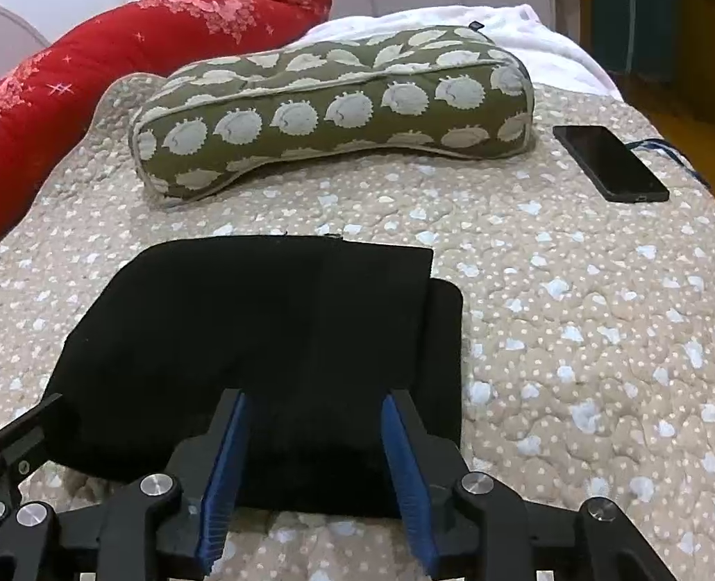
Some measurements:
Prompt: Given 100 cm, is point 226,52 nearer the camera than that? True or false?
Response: True.

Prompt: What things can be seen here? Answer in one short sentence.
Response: There is a black cloth, a green patterned pillow, a black phone, a cable, red bedding, a white cloth, a beige quilt and a gripper with blue pads.

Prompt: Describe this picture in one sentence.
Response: A two-fingered gripper is held open over a folded black cloth on a bed, with a green patterned pillow, a red bundle of bedding and a phone farther back.

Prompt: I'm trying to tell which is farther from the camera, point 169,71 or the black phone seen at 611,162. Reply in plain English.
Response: Farther: point 169,71

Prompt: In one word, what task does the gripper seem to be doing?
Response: Folding

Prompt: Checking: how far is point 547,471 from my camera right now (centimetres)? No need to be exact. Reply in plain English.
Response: Looks like 17 cm.

